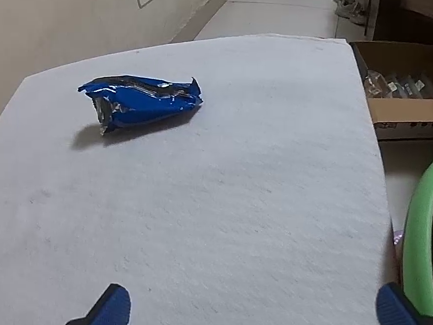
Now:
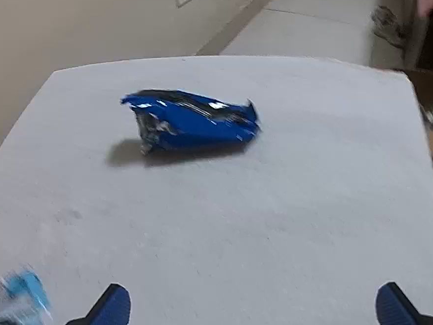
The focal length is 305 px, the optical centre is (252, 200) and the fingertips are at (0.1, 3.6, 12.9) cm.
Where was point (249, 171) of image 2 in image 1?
[192, 137]
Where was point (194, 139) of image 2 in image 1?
[142, 114]
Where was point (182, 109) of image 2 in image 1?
[131, 91]
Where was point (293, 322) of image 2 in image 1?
[232, 262]
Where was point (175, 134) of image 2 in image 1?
[125, 112]
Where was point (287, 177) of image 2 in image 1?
[226, 138]
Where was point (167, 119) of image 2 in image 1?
[118, 101]
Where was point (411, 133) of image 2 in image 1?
[347, 89]
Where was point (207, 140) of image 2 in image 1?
[154, 114]
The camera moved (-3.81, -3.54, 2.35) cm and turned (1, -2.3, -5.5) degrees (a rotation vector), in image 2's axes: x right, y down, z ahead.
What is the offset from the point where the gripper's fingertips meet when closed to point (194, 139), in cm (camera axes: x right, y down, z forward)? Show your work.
In image 1: (142, 114)
Lens distortion: too large to triangulate
Estimated depth ~ 26.1 cm
Right of the camera ~ -5.1 cm
Down from the camera ~ -5.4 cm
From the fingertips = (right, down, depth) - fingertips = (-5.1, -5.4, 26.1) - (0.1, 3.6, 12.9) = (-5.2, -9.0, 13.2) cm
Between the fingers? no
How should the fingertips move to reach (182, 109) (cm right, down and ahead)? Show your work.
In image 1: (131, 91)
Lens distortion: too large to triangulate
Estimated depth ~ 25.5 cm
Right of the camera ~ -6.1 cm
Down from the camera ~ -8.0 cm
From the fingertips = (right, down, depth) - fingertips = (-6.1, -8.0, 25.5) - (0.1, 3.6, 12.9) = (-6.2, -11.6, 12.6) cm
Between the fingers? no
